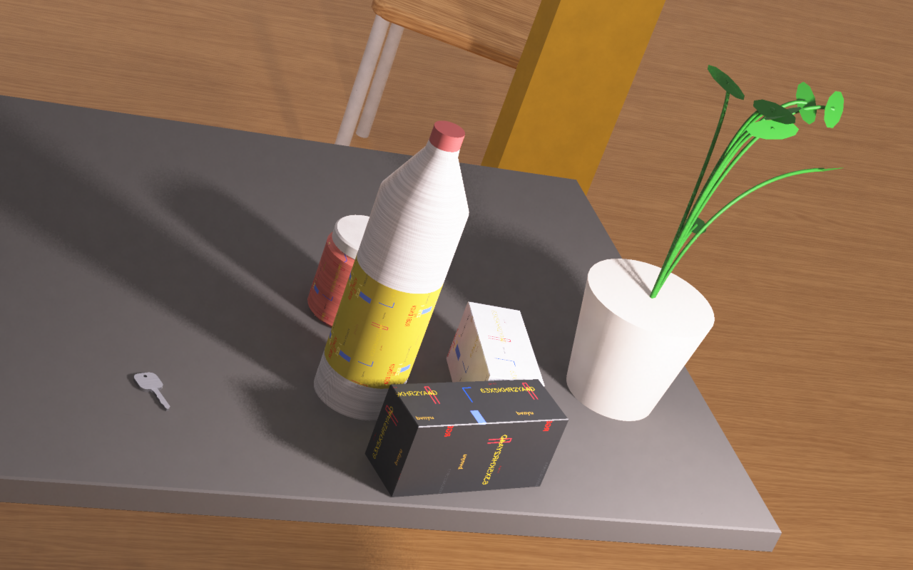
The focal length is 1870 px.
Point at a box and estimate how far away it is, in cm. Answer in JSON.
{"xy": [465, 437], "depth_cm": 175.3}
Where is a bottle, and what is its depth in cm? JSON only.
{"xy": [395, 278], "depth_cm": 176.2}
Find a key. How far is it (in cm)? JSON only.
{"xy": [151, 386], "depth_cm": 177.9}
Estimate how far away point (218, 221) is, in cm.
207.5
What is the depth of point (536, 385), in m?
1.83
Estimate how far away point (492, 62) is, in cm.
450.1
